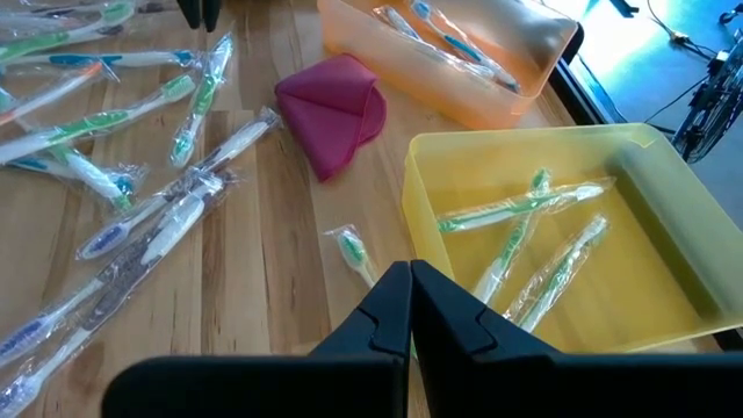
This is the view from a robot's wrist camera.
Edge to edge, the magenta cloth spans 9.5cm.
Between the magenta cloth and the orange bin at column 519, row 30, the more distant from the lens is the orange bin.
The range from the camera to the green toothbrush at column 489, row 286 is 29.7cm.
